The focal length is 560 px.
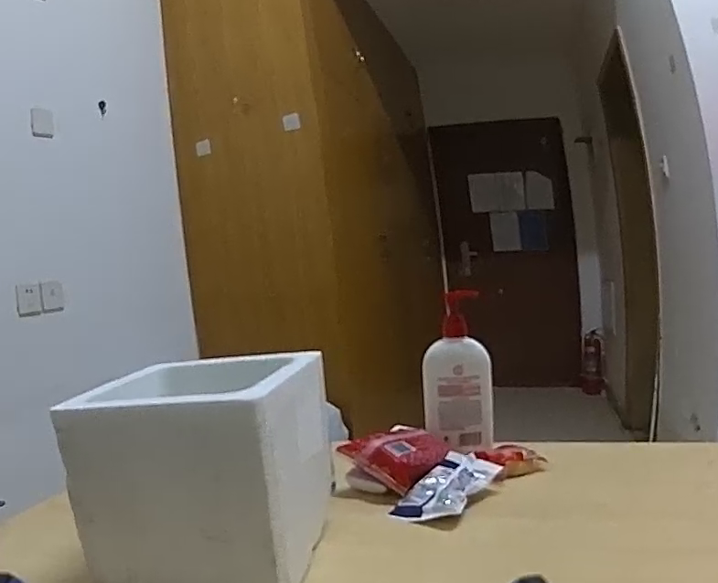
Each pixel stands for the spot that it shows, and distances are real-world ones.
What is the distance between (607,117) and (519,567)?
309.2cm

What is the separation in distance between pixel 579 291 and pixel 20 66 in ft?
12.569

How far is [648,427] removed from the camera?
2.845m

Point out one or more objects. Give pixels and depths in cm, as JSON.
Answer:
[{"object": "lotion pump bottle", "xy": [458, 390], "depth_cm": 63.1}]

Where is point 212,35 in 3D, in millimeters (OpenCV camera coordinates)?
(-516, -1033, 1992)

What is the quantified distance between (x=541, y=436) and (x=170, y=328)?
2154 millimetres

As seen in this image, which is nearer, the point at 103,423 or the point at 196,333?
the point at 103,423

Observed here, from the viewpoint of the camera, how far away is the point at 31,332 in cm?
131.5

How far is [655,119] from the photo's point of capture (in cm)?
198.5

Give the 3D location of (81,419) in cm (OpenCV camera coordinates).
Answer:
(-19.7, 8.7, 35.7)

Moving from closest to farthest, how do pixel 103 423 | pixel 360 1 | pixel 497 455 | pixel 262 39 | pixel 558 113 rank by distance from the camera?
pixel 103 423 → pixel 497 455 → pixel 262 39 → pixel 360 1 → pixel 558 113

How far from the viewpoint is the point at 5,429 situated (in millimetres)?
1181

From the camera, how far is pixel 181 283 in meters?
2.031

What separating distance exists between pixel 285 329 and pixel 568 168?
2981 mm

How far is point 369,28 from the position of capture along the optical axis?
2.909 m

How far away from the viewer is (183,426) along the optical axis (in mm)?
343

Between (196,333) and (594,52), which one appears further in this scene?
(594,52)

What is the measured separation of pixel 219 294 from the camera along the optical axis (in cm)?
206.0
